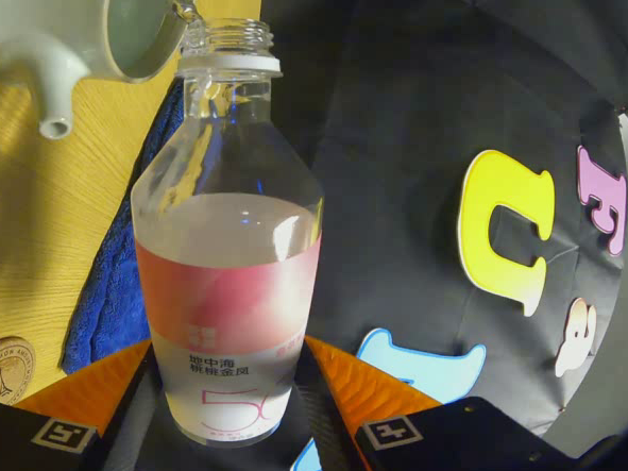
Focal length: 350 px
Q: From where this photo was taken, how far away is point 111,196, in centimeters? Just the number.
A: 24.2
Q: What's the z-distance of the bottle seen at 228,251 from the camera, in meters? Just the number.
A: 0.076
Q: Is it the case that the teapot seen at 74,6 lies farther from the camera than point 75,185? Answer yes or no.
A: no
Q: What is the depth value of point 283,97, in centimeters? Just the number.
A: 56.1
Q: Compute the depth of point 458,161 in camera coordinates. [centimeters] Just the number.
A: 62.2
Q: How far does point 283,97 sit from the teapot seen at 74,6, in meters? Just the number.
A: 0.556
